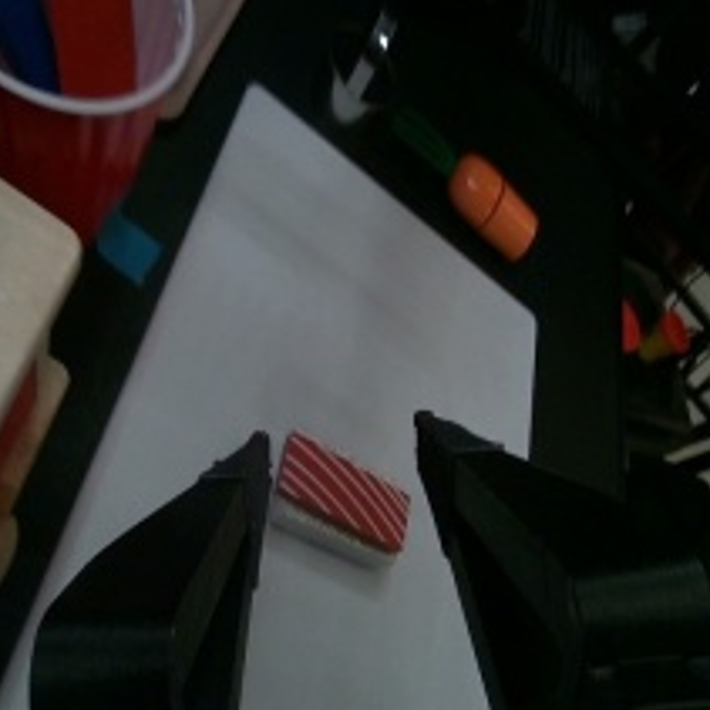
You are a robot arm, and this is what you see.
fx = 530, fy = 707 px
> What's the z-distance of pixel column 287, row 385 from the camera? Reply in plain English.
The camera's distance to pixel column 287, row 385 comes out to 0.314 metres.
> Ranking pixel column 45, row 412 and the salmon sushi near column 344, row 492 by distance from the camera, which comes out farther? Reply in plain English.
Ranking pixel column 45, row 412 and the salmon sushi near column 344, row 492 by depth, the farther comes out as the salmon sushi near column 344, row 492.
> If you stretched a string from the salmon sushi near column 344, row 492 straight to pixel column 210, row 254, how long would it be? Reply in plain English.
A string stretched from the salmon sushi near column 344, row 492 to pixel column 210, row 254 would measure 0.133 metres.
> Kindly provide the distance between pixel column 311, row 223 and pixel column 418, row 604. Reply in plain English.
A straight line from pixel column 311, row 223 to pixel column 418, row 604 would be 0.197 metres long.
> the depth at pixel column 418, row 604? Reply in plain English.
From where the picture was taken, pixel column 418, row 604 is about 0.320 metres away.
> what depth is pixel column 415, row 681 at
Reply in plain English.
The image puts pixel column 415, row 681 at a depth of 0.304 metres.
